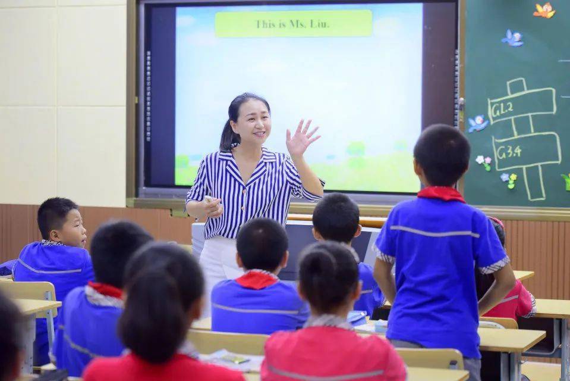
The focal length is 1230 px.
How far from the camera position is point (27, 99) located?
9.22m

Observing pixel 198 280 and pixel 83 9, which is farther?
pixel 83 9

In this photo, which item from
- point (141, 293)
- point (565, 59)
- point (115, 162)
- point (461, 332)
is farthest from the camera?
point (115, 162)

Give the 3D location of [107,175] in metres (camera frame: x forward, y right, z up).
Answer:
(9.01, -1.30, 0.11)

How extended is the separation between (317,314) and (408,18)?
5481 mm

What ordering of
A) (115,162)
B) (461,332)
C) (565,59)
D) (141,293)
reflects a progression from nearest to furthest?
1. (141,293)
2. (461,332)
3. (565,59)
4. (115,162)

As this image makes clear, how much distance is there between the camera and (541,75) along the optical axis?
25.1ft

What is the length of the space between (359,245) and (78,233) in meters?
1.46

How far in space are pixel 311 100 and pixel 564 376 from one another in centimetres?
341

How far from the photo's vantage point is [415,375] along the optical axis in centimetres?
320

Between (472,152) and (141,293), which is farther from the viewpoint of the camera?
(472,152)

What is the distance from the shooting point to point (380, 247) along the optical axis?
3.75 metres

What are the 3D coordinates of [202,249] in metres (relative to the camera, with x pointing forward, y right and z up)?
(5.47, -0.36, -0.26)

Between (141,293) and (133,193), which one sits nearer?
(141,293)

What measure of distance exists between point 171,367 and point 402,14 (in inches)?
241

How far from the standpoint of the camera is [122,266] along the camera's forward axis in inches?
126

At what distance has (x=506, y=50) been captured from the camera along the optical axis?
7.73 metres

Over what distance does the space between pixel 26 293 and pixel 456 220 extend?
238 centimetres

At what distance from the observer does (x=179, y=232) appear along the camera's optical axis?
8.73 metres

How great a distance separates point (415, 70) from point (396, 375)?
18.2 feet

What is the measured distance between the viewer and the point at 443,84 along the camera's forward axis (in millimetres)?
8003

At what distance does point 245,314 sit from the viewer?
3778 millimetres

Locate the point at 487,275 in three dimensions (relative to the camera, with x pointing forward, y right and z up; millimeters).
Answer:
(4714, 775, -327)
